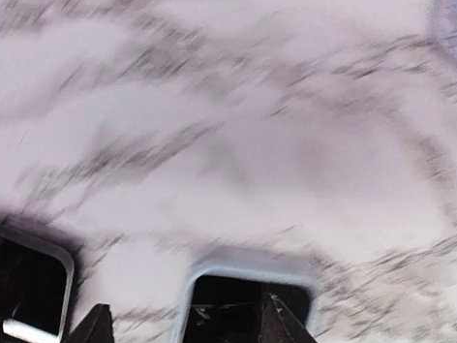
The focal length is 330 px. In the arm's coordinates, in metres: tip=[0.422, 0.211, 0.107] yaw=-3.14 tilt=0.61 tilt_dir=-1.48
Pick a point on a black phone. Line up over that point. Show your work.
Black phone: pixel (21, 283)
Where the gripper would land: (195, 264)
Error right in the picture ≈ -0.105 m
Error up in the picture ≈ -0.016 m
Picture right, in the arm's axes = (cos(yaw), sin(yaw)) = (cos(-3.14), sin(-3.14)) = (-1.000, -0.002)
Picture up, in the arm's axes = (-sin(yaw), cos(yaw)) = (0.002, -1.000)
Move = error right × picture right + error up × picture up = -0.105 × (-1.000, -0.002) + (-0.016) × (0.002, -1.000) = (0.105, 0.016) m
New position = tip + move = (0.422, 0.211) + (0.105, 0.016) = (0.527, 0.227) m
Distance to move = √(0.105² + 0.016²) = 0.106 m
Lined up already (within 0.02 m)? 0.106 ≥ 0.02, so no
